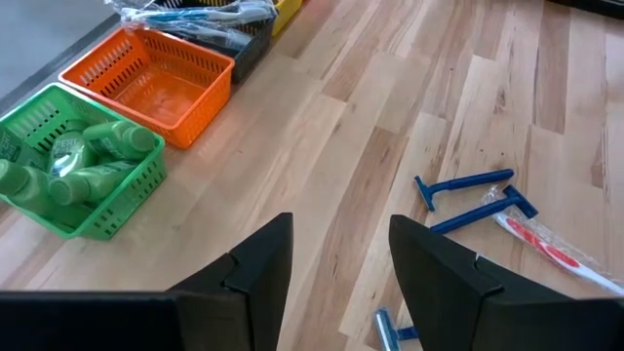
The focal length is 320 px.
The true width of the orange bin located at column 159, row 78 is 6.1 in.
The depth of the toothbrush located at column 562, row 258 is 12.0 in.
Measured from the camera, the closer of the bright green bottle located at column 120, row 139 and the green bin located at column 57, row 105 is the bright green bottle.
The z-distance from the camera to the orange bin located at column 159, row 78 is 16.0 in.
